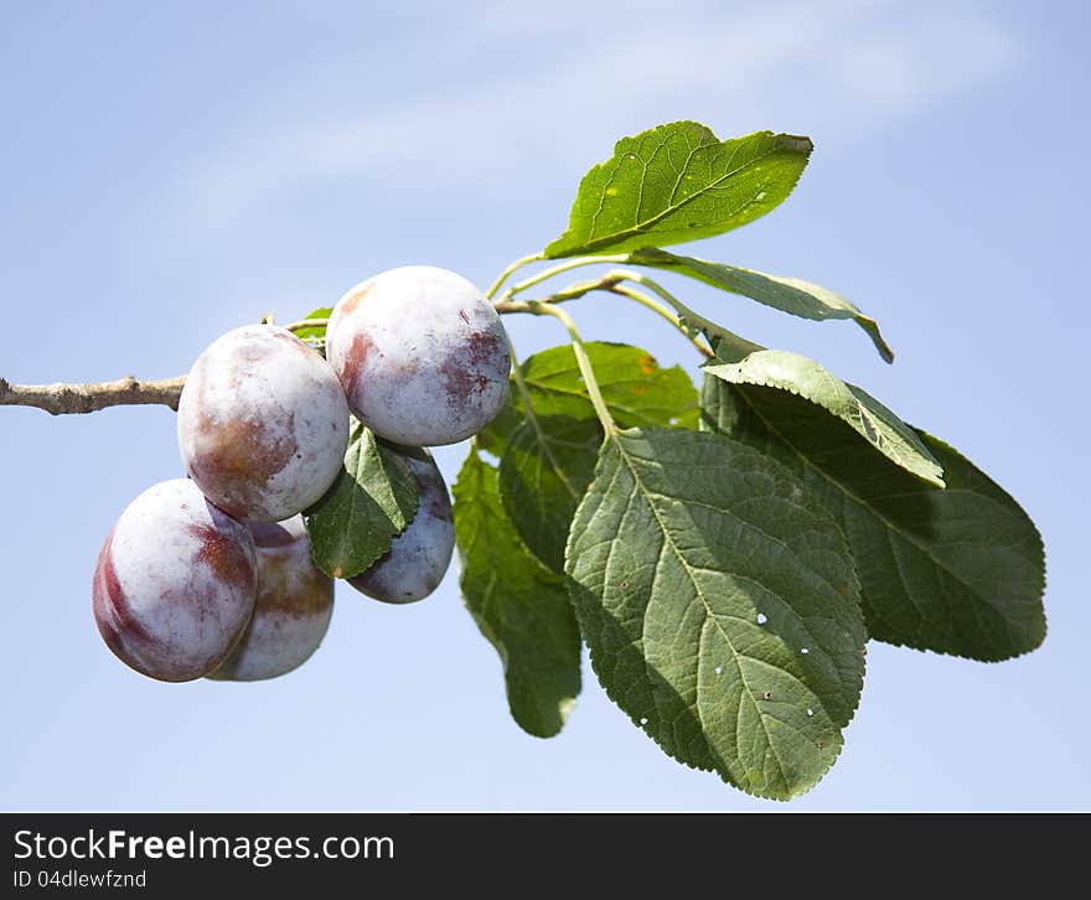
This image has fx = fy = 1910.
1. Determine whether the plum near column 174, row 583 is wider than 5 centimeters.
no
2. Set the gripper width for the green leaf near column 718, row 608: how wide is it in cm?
6.3 centimeters
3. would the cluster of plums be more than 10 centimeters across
no
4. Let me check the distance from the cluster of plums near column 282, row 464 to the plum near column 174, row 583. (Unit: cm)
3.8 centimeters
